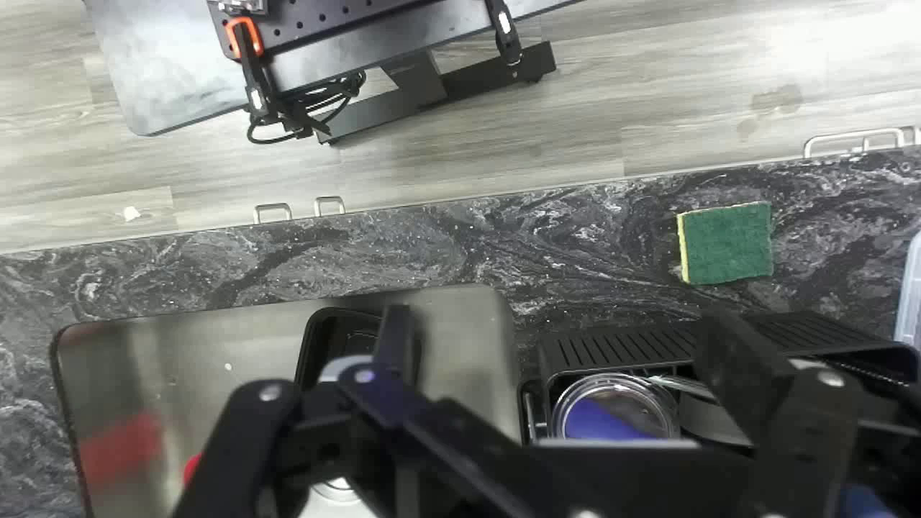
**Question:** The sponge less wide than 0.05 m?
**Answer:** no

